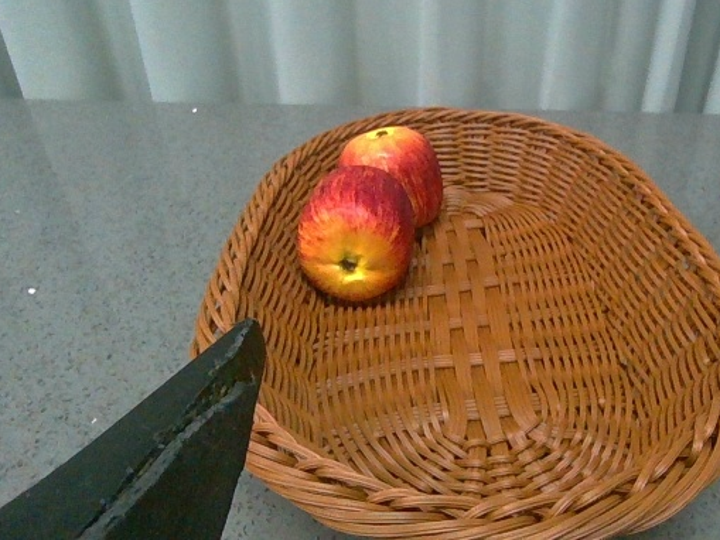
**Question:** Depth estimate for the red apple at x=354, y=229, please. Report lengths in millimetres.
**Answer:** about 290 millimetres

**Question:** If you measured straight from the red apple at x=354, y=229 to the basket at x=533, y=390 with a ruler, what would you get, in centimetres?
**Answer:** about 11.9 centimetres

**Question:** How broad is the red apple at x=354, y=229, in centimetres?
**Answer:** about 6.2 centimetres

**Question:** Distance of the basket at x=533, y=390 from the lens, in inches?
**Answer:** about 10.6 inches

